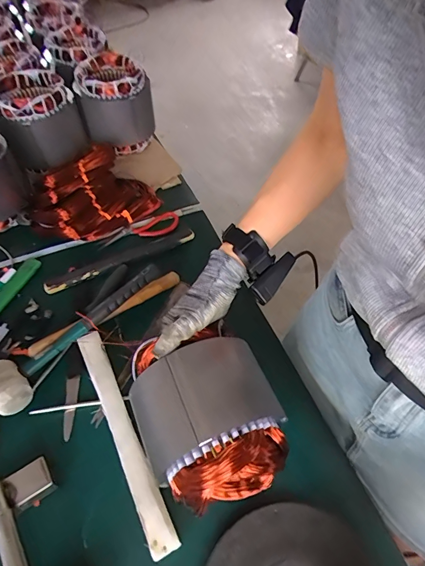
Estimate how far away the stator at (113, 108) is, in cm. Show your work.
Edges: (117, 52), (117, 153)
Real span parallel to the image plane ~ 22.2 cm
Span in pixels = 153 - 52 = 101 px
Focal length ~ 390 px
Distance from the camera = focal length * real span / span in pixels = 390 * 22.2 / 101 = 85.7 cm
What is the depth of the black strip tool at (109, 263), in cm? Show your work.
Edges: (44, 290), (192, 231)
Real span parallel to the image plane ~ 27.6 cm
Span in pixels = sqrt((192 - 44)**2 + (290 - 231)**2) = 159 px
Distance from the camera = focal length * real span / span in pixels = 390 * 27.6 / 159 = 67.7 cm
